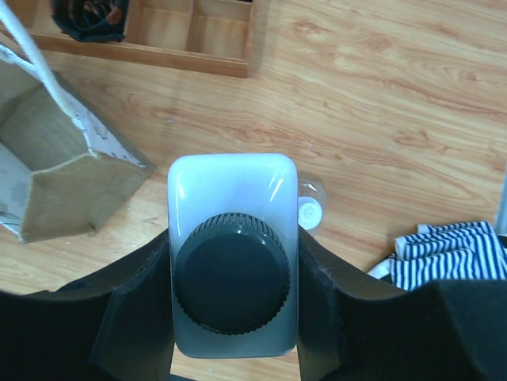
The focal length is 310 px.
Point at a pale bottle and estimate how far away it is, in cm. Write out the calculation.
Location: (231, 199)
Endpoints: (232, 154), (235, 357)
Size in the image = √((235 - 232)² + (357 - 154)²) = 203 px
True size ≈ 7.2 cm
Depth = focal length · true size / size in the image = 310 · 7.2 / 203 = 11.0 cm
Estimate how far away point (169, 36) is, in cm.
46.6
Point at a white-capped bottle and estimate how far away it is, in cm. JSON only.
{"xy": [310, 208], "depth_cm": 27.3}
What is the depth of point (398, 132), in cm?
47.4
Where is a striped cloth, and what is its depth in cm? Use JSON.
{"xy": [451, 254], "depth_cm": 41.2}
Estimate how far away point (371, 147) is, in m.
0.471
